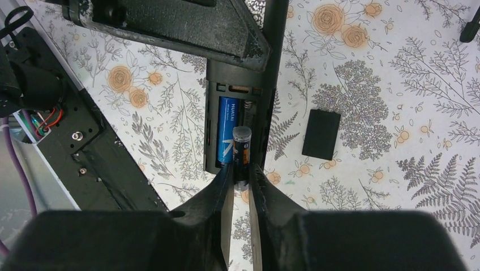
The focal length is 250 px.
The left-right offset of the blue battery with respect to the end effector is 7 mm to the left.
Along the tool axis, the blue battery sits beyond the tool tip by 21 mm.
